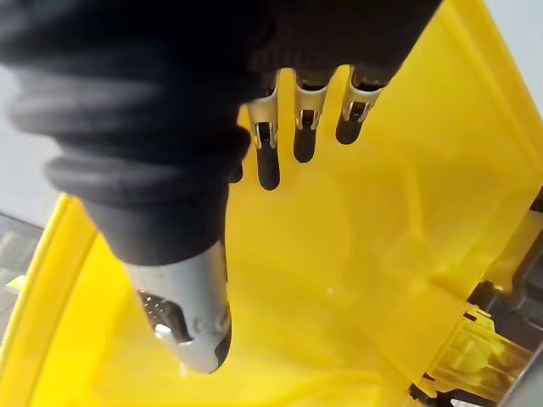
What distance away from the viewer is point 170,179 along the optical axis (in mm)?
48

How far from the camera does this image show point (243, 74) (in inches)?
2.20

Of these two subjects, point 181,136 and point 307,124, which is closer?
point 181,136

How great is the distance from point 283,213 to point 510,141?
8.83 inches

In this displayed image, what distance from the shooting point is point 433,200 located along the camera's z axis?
0.245 metres

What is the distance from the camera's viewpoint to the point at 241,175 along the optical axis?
173mm

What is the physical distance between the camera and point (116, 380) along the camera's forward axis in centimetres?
17.6

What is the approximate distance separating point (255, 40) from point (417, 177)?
0.228 m

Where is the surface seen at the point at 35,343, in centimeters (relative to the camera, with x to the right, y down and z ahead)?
(-10.2, 5.9, 11.2)

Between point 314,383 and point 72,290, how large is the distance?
0.733 ft

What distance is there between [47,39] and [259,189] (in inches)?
6.00

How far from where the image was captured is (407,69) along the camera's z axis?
0.197 m

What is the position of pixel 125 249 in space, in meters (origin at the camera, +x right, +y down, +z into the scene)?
(-0.029, 0.008, 0.054)

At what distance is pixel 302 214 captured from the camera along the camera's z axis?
0.686ft

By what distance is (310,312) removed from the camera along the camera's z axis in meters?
0.238

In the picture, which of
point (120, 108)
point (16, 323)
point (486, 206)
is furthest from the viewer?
point (486, 206)

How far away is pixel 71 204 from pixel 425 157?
262 mm

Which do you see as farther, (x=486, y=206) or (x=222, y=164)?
(x=486, y=206)

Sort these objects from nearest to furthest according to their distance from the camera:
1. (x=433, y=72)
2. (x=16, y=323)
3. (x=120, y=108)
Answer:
1. (x=120, y=108)
2. (x=16, y=323)
3. (x=433, y=72)

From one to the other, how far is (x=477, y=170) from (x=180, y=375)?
0.315 m

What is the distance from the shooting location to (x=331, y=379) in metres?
0.252

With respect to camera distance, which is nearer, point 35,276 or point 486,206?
point 35,276

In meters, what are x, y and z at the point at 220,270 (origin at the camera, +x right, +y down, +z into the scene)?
(-0.011, 0.015, 0.066)
